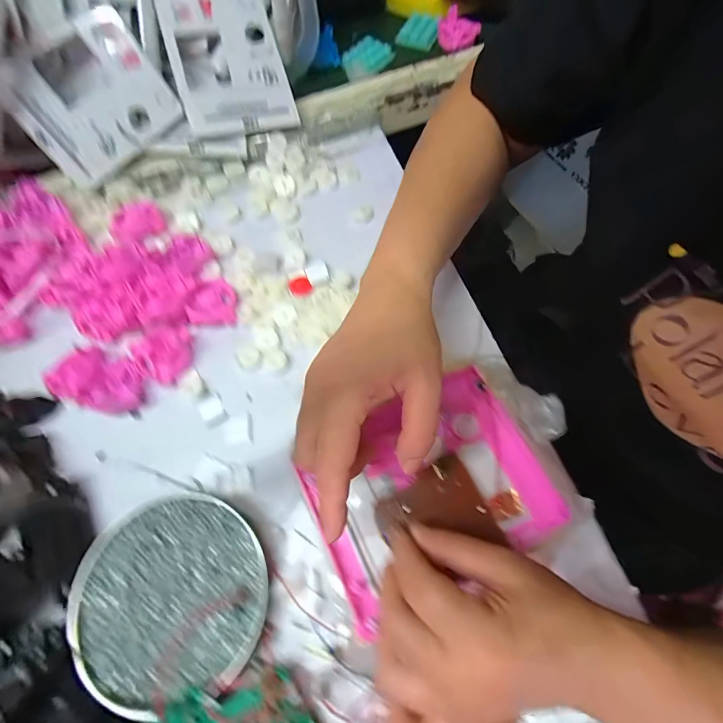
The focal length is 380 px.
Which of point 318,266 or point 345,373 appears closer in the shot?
point 345,373

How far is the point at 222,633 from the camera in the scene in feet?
0.924

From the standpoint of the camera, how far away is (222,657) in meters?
0.274

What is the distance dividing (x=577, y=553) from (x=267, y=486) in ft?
0.846

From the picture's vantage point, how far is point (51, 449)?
353 mm

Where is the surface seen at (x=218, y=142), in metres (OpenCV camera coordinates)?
(-0.158, -0.246, 0.440)

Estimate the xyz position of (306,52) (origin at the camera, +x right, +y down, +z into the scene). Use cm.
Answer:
(-6.6, -37.8, 47.2)

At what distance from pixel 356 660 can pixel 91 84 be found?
1.909 feet

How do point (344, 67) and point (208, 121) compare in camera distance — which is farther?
point (344, 67)

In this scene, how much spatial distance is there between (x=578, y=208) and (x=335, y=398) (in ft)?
2.545

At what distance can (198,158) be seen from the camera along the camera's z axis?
0.448 metres

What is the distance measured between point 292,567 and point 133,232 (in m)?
0.367

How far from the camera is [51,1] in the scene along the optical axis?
1.291ft

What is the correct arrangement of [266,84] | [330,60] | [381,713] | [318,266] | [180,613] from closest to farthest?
1. [381,713]
2. [180,613]
3. [318,266]
4. [266,84]
5. [330,60]

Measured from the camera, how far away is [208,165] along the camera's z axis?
0.452 metres

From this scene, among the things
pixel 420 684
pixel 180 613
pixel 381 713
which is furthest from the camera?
pixel 180 613

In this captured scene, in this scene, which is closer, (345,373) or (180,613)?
(345,373)

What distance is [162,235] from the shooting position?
0.418 meters

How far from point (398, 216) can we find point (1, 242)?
0.409m

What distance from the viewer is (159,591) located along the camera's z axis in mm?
296

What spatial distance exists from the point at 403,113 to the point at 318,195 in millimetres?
174

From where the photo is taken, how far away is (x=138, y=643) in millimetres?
283

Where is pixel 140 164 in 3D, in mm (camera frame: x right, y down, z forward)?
(-244, -220, 444)
